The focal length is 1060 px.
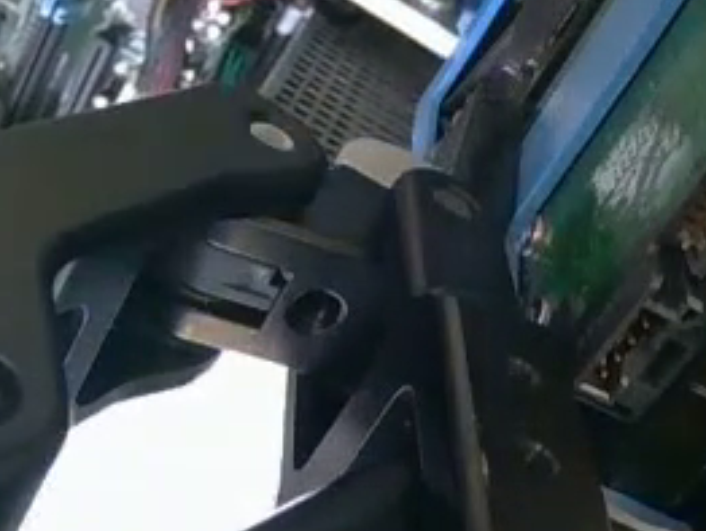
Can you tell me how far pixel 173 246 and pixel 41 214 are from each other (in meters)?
0.02

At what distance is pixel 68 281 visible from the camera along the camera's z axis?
0.306 feet

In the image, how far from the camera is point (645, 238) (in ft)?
0.32

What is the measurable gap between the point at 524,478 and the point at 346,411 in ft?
0.10

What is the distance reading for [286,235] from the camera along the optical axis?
10.2 centimetres

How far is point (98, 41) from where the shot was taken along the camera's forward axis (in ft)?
1.47

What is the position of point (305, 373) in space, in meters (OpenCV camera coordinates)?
(-0.004, 0.011, 0.109)

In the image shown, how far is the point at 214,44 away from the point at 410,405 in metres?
0.35

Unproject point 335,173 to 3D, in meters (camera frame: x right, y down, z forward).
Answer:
(-0.002, -0.010, 0.114)

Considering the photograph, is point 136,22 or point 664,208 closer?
point 664,208

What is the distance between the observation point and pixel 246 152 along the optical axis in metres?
0.10

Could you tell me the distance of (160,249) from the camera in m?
0.10

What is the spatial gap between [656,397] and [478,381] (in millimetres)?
26

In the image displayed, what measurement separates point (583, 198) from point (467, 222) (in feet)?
0.04

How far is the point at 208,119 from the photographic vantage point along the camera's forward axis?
0.11m

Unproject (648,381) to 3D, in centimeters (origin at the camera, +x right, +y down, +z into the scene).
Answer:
(2.9, 1.1, 10.1)

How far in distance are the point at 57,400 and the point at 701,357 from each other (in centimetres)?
5.8

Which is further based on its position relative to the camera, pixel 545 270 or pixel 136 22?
pixel 136 22

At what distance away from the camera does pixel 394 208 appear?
0.363 feet

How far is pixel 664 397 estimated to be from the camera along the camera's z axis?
3.99 inches
